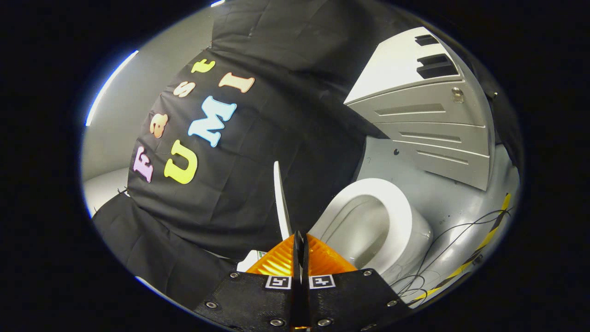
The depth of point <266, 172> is 1.029 m.
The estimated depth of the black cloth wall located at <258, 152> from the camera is 1.004 m.
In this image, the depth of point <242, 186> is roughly 0.991 m.
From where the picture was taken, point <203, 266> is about 0.734 m away.
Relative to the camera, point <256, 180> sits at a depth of 1.014 m.
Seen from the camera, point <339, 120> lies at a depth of 1.141 m.
